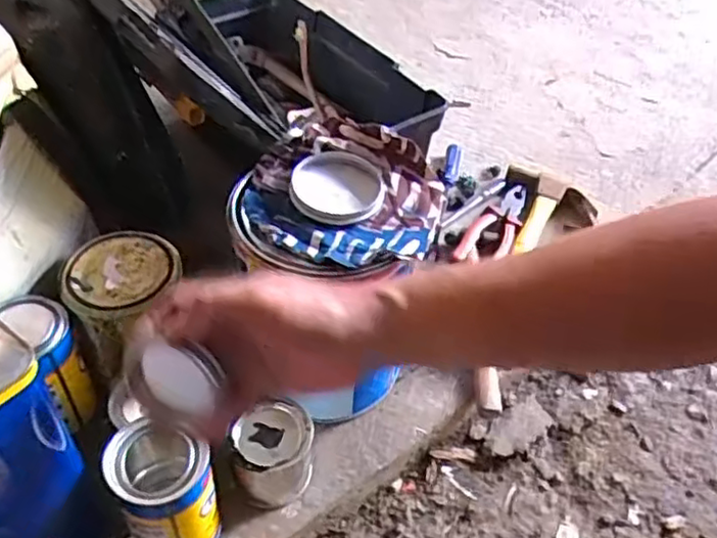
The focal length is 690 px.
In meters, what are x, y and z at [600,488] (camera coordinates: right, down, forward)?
(0.249, 0.226, 0.709)

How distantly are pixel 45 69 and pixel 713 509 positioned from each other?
2.635 feet

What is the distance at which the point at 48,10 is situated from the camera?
2.073 ft

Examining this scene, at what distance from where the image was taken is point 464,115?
1.065 metres

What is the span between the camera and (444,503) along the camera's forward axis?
0.673 metres

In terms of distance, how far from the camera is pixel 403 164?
61.9 centimetres

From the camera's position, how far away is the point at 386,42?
1238mm

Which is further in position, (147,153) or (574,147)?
(574,147)

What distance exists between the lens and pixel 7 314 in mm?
571

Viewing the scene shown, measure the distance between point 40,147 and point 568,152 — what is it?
711 mm

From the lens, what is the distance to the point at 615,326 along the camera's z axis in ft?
1.291

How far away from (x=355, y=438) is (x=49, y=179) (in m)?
0.378

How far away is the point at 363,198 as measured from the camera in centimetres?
59.0

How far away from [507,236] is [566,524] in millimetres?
342

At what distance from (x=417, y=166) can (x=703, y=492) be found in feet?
1.516

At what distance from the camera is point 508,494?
0.688 meters

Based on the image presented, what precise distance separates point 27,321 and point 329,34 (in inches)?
22.06

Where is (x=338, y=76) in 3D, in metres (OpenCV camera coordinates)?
(-0.027, -0.265, 0.947)

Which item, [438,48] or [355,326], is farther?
[438,48]

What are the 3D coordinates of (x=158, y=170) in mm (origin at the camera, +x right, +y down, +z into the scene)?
(-220, -108, 756)

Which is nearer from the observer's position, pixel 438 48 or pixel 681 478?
pixel 681 478

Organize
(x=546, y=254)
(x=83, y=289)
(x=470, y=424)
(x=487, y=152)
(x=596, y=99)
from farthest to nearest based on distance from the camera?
(x=596, y=99) → (x=487, y=152) → (x=470, y=424) → (x=83, y=289) → (x=546, y=254)

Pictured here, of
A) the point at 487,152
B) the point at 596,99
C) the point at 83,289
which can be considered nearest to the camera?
the point at 83,289
